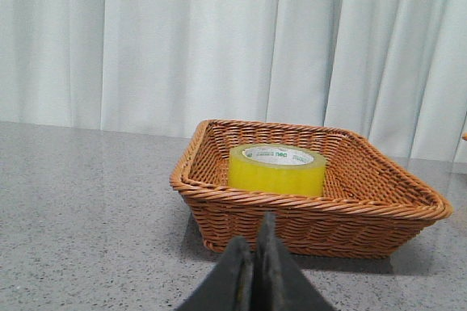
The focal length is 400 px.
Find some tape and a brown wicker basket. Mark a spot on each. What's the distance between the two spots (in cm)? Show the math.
Tape: pixel (279, 169), depth ≈ 40.1 cm
Brown wicker basket: pixel (374, 206), depth ≈ 31.5 cm
Difference in the image plane ≈ 7.8 cm
Depth difference = 40.1 - 31.5 = 8.6 cm
Total distance = sqrt(difference in the image plane^2 + depth difference^2) = sqrt(7.8^2 + 8.6^2) = 11.6 cm
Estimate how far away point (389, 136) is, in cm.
81.3
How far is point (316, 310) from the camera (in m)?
0.078
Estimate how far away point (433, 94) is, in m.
0.787
